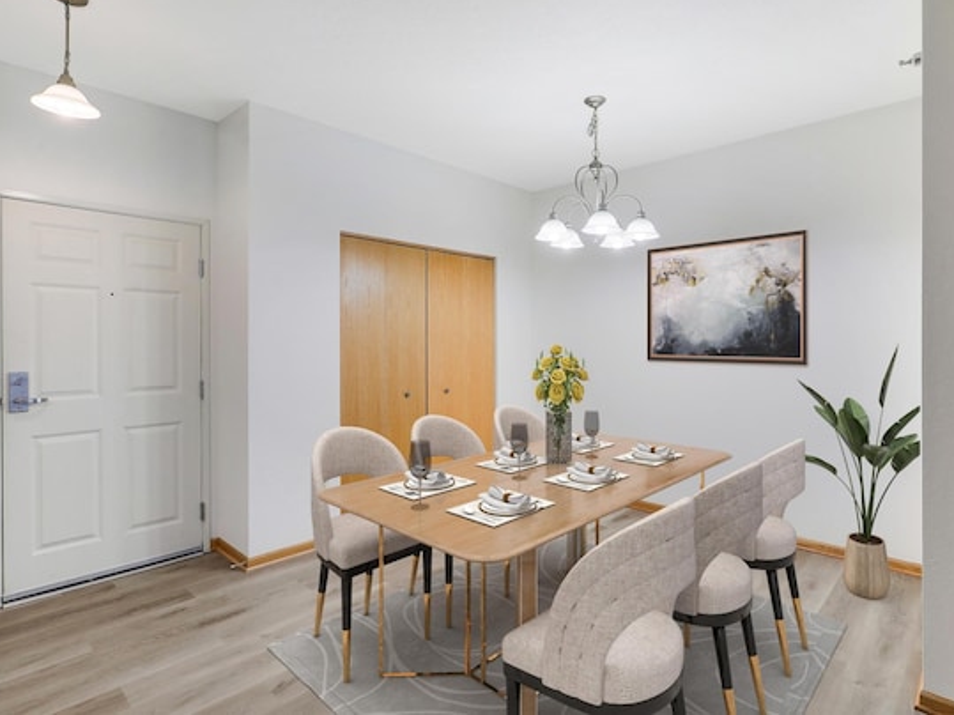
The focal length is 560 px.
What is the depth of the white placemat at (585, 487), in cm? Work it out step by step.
Edge pixels: (544, 479), (627, 478)
Physical size: about 33.2 cm
Apparent size = sqrt((627 - 544)^2 + (479 - 478)^2) = 83 px
Distance from the camera = focal length * physical size / apparent size = 560 * 33.2 / 83 = 224.0 cm
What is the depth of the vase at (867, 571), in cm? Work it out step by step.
Edge pixels: (867, 536), (867, 599)
Physical size: about 31.8 cm
Apparent size = 599 - 536 = 63 px
Distance from the camera = focal length * physical size / apparent size = 560 * 31.8 / 63 = 282.7 cm
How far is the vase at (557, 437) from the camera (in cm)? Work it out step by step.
Edge pixels: (558, 411), (558, 464)
Physical size: about 24.6 cm
Apparent size = 464 - 411 = 53 px
Distance from the camera = focal length * physical size / apparent size = 560 * 24.6 / 53 = 259.9 cm
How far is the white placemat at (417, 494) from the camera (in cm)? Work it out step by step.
Edge pixels: (385, 492), (474, 481)
Physical size: about 35.1 cm
Apparent size = sqrt((474 - 385)^2 + (492 - 481)^2) = 90 px
Distance from the camera = focal length * physical size / apparent size = 560 * 35.1 / 90 = 218.4 cm
